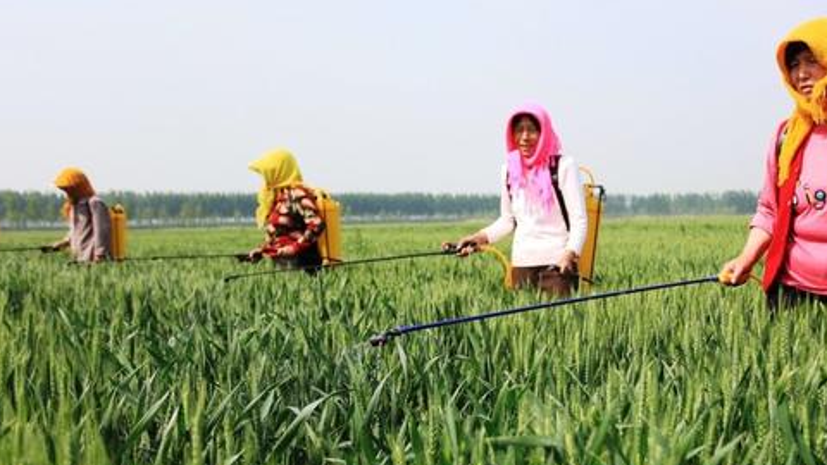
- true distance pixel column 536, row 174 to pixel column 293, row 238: 5 ft
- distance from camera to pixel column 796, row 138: 10 ft
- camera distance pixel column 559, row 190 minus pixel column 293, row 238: -3 ft
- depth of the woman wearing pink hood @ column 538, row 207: 14 ft
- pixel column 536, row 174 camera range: 14 ft
